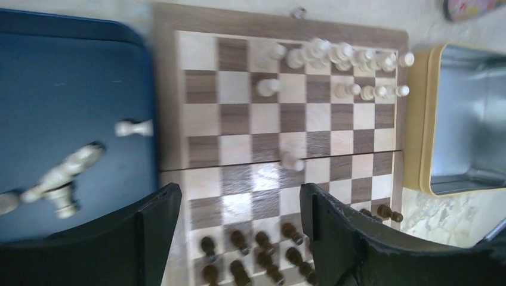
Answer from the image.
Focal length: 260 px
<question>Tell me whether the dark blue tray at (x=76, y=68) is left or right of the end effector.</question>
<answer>left</answer>
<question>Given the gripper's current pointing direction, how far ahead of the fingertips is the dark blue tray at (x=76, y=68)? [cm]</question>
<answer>11.3 cm</answer>
